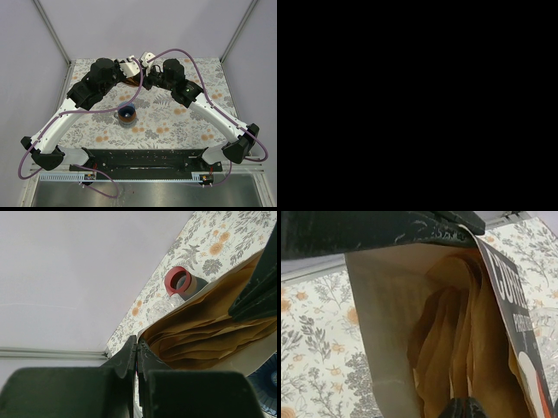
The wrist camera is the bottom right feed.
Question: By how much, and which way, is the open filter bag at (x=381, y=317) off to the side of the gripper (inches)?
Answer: left by 1.6 in

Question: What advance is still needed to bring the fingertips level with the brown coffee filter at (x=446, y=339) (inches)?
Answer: 1.7 in

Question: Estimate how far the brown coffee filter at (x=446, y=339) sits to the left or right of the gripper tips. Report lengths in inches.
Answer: left by 0.3 in

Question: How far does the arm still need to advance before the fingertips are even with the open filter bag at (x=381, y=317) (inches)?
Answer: 1.8 in

